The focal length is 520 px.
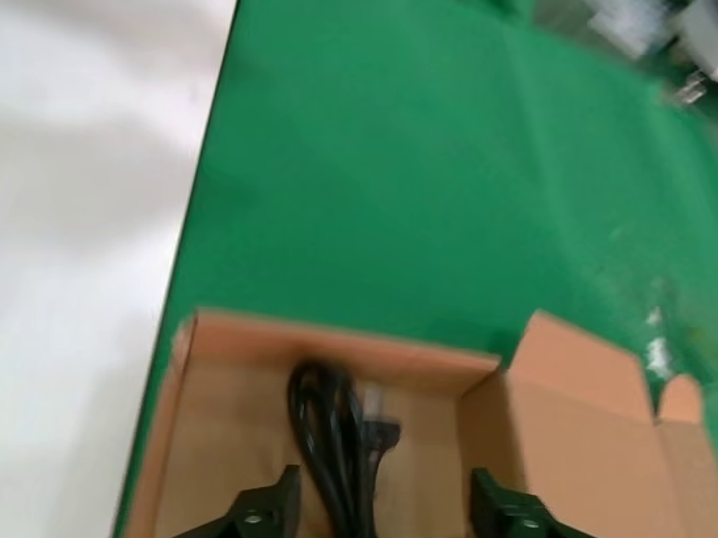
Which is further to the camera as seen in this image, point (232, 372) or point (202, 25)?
point (202, 25)

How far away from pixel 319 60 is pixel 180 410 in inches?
12.65

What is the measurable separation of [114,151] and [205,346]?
0.503 ft

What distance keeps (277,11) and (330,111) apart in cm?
12.0

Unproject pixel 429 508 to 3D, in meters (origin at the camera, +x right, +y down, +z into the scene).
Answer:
(0.041, 0.139, 0.292)

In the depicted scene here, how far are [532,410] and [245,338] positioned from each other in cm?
16.8

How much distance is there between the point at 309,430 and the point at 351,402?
0.029 metres

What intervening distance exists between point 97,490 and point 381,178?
11.21 inches

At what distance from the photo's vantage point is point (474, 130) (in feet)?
1.593

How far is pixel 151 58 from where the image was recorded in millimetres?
383

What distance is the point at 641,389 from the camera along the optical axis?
381 mm

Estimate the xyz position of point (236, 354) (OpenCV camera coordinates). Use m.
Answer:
(-0.067, 0.047, 0.279)

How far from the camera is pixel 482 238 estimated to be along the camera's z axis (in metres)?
0.418

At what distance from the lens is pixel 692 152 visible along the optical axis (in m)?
0.626

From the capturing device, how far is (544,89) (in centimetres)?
56.8

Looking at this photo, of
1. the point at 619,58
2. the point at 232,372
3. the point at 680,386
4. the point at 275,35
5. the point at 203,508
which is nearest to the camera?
the point at 203,508

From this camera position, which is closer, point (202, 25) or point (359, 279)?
point (359, 279)

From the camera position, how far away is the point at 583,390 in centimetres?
33.3

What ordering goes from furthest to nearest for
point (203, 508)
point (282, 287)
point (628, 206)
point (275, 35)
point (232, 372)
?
1. point (628, 206)
2. point (275, 35)
3. point (282, 287)
4. point (232, 372)
5. point (203, 508)

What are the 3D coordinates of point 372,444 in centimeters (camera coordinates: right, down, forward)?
(0.7, 9.0, 26.1)

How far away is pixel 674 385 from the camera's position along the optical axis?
1.297 feet

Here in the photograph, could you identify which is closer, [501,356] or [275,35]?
[501,356]

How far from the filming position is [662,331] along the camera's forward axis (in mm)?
439
